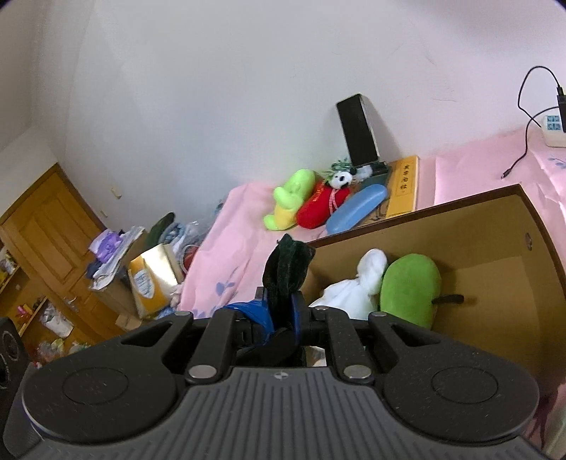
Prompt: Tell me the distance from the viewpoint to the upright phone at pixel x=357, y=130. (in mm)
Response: 530 millimetres.

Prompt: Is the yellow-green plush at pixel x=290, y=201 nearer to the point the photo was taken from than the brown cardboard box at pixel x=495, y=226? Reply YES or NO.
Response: NO.

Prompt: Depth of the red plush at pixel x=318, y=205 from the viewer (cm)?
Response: 59.0 centimetres.

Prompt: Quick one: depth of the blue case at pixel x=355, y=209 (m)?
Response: 0.484 metres.

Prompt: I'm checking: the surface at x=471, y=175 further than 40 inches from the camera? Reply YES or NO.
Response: NO.

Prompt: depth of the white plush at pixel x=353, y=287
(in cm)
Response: 28.9 centimetres.

